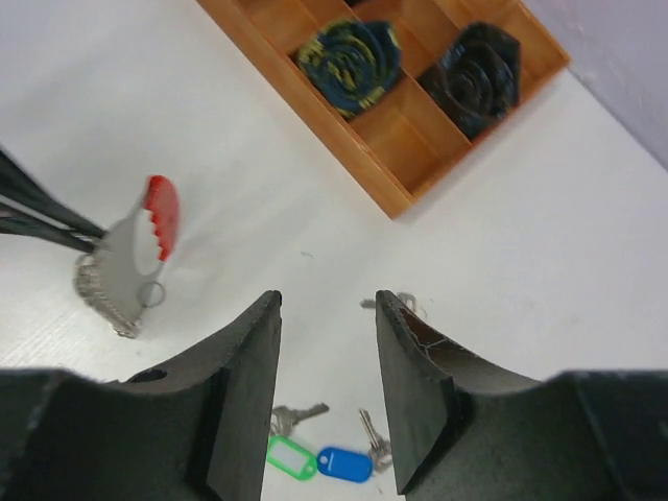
Query: Of the red tag at (161, 200) or the blue tag at (339, 463), which would a right-moving sweep hit last?
Result: The blue tag
Query: From the viewpoint of someone facing the lens, which side is the green tag at (288, 456) on when compared to the red tag at (161, 200), right or left?
Result: Left
